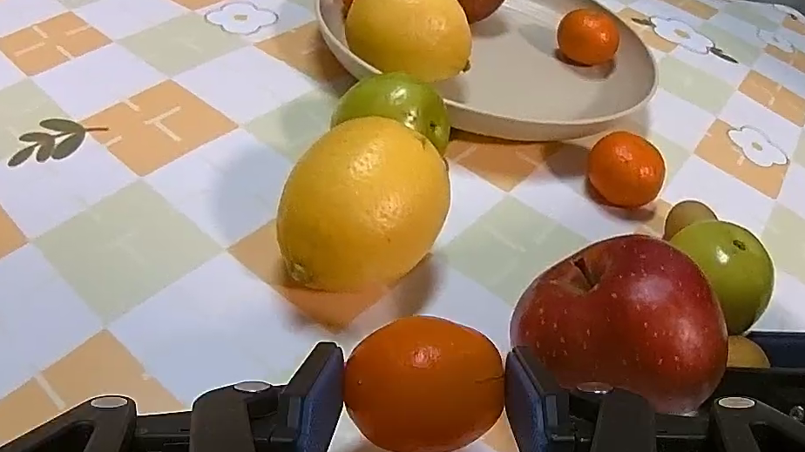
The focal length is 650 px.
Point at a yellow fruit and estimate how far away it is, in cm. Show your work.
Position in the image: (363, 204)
Opposite edges: (363, 117), (363, 288)
Apparent size = 288 - 117 = 171 px
Physical size: about 5.7 cm
Distance = focal length * physical size / apparent size = 650 * 5.7 / 171 = 21.7 cm
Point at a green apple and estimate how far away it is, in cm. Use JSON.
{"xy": [727, 251], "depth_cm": 22.1}
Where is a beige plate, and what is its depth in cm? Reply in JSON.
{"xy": [518, 90], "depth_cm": 34.5}
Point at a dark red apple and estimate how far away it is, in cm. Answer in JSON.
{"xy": [630, 314], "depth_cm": 16.9}
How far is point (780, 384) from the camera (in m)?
0.17
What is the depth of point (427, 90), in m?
0.26
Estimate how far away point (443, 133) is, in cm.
25.6
